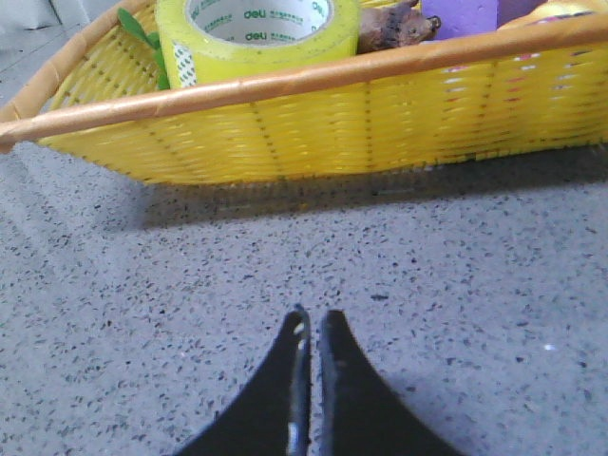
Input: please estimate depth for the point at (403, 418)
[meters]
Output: That's 0.071 m.
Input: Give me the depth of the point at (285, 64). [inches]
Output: It's roughly 8.7 in from the lens.
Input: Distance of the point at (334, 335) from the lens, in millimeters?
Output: I'd estimate 98 mm.
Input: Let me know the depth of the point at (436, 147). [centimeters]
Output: Around 21.2 cm.
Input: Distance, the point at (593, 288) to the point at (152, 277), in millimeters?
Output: Estimated: 173 mm.
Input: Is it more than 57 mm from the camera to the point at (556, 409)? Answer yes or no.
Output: yes
